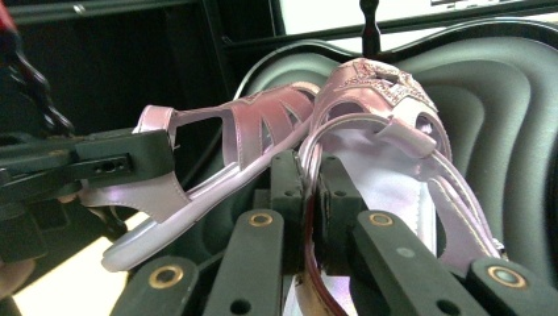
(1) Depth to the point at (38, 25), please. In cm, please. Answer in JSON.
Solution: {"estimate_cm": 84.7}
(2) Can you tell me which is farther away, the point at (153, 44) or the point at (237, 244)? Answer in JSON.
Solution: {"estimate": "point at (153, 44)"}
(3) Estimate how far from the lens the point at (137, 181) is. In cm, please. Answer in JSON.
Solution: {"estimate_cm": 14.4}
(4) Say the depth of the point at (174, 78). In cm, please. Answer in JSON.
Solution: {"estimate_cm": 123.4}
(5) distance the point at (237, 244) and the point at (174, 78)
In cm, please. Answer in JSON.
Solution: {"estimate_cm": 130.3}
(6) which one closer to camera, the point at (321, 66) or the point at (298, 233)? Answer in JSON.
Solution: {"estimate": "point at (298, 233)"}
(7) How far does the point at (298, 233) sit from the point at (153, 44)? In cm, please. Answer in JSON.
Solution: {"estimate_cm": 127.0}
